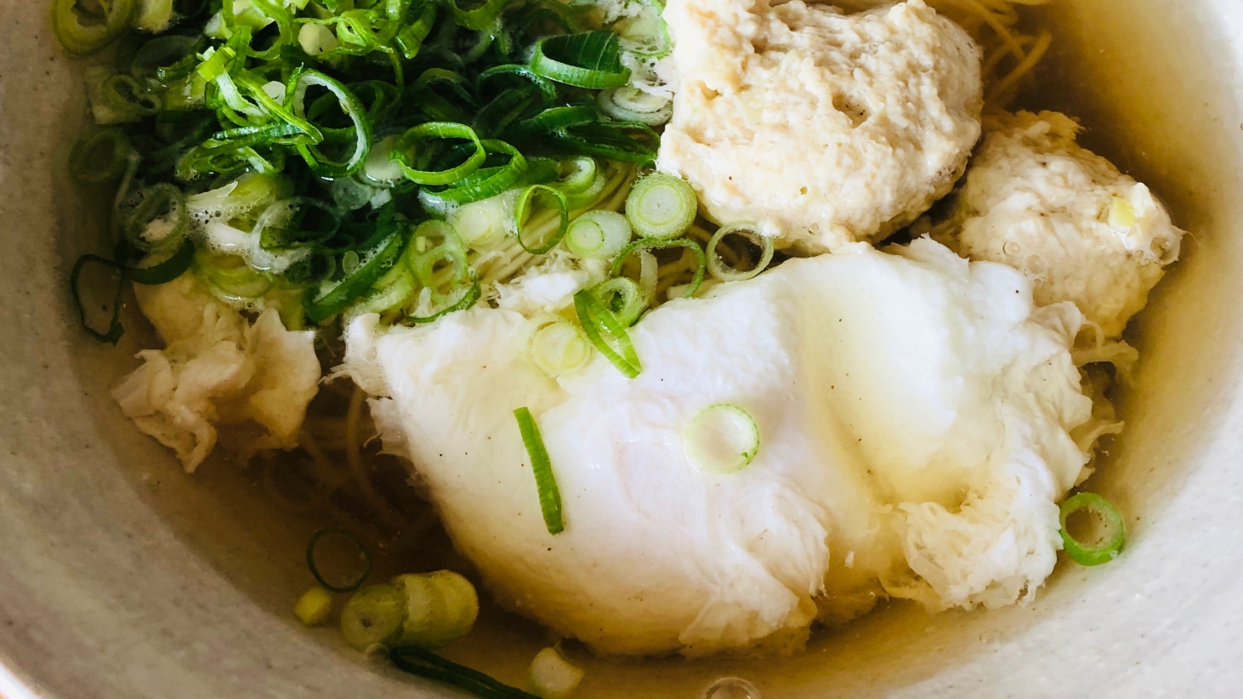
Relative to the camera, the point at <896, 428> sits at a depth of 155 mm.
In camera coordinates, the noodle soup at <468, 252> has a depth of 164 mm.
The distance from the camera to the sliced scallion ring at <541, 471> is 151 mm.
